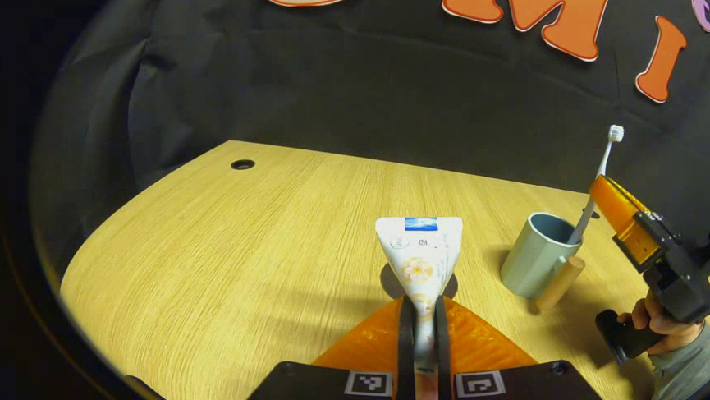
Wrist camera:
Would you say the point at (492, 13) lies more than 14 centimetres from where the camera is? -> Yes.
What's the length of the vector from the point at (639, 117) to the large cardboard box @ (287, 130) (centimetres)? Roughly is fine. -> No large cardboard box in this image.
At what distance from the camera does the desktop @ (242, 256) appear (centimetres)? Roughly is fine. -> 34
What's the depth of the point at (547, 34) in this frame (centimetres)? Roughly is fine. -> 33
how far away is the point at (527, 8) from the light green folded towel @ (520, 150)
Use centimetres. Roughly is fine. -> Light green folded towel not found.
